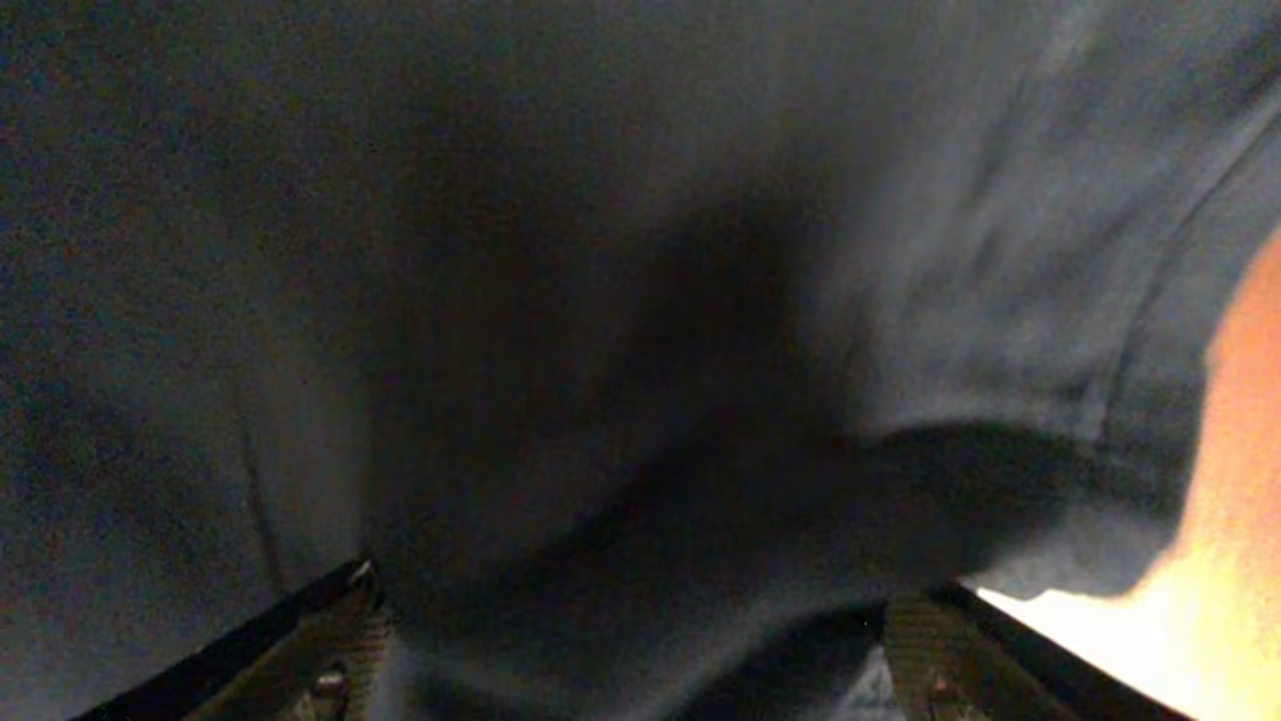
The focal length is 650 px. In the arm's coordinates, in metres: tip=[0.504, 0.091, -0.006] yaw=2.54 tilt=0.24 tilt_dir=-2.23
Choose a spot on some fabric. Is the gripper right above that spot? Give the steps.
Fabric: pixel (665, 313)
Where the gripper would land: (633, 552)
Gap right in the image: about 0.005 m
Gap up in the image: about 0.041 m
Image right, in the arm's axes = (cos(yaw), sin(yaw)) = (cos(2.54), sin(2.54)) = (-0.824, 0.566)
Image up, in the arm's axes = (-sin(yaw), cos(yaw)) = (-0.566, -0.824)
Move = gap right * image right + gap up * image up = 0.005 * (-0.824, 0.566) + 0.041 * (-0.566, -0.824) = (-0.027, -0.031) m
Goal = tip + move = (0.504, 0.091) + (-0.027, -0.031) = (0.477, 0.060) m
Length of the move = sqrt((-0.027)^2 + (-0.031)^2) = 0.041 m
Lined up (within 0.02 m)? 0.041 >= 0.02, so no
